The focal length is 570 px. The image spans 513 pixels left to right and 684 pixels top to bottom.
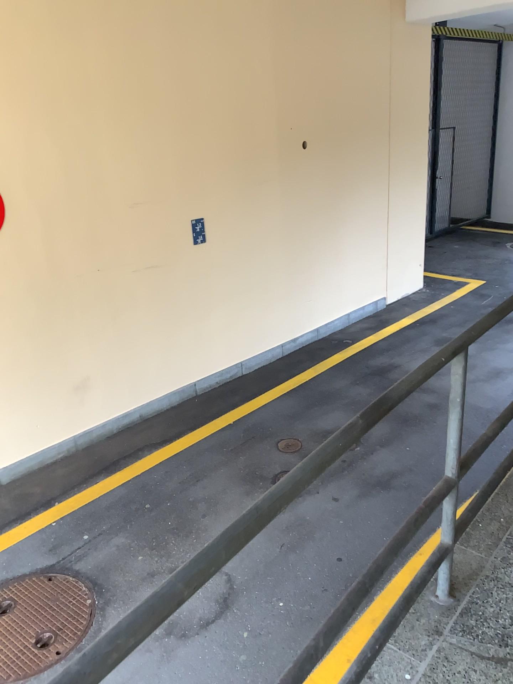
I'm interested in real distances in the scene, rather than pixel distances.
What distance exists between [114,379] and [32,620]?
2.14 metres

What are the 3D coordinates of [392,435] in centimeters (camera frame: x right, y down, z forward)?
(110, 81, 457)

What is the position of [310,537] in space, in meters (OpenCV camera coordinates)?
(0.34, 1.25, 3.52)

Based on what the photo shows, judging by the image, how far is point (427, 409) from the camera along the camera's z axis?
4926mm

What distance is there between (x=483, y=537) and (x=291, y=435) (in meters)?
2.57

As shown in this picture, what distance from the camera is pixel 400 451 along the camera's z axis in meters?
4.32

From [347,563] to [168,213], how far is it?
3.13 m

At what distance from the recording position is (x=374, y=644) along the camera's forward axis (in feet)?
5.67

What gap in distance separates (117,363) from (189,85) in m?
2.42

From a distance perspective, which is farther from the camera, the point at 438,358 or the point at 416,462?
the point at 416,462

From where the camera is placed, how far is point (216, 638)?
9.49 ft

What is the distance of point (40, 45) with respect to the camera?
3879 mm

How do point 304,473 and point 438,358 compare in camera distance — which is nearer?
point 304,473

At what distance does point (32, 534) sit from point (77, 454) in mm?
1006

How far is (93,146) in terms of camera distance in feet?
14.1

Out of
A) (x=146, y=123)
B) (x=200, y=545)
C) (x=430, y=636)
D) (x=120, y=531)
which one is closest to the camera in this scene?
(x=430, y=636)

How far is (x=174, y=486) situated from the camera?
165 inches

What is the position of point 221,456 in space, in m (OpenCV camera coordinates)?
(-0.27, 0.98, 4.54)

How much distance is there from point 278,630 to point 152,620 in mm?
2419

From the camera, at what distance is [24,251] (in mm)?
4090

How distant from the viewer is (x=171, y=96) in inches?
184

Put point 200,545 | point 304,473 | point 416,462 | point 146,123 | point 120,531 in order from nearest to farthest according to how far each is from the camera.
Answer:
point 304,473 < point 200,545 < point 120,531 < point 416,462 < point 146,123

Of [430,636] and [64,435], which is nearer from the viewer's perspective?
[430,636]
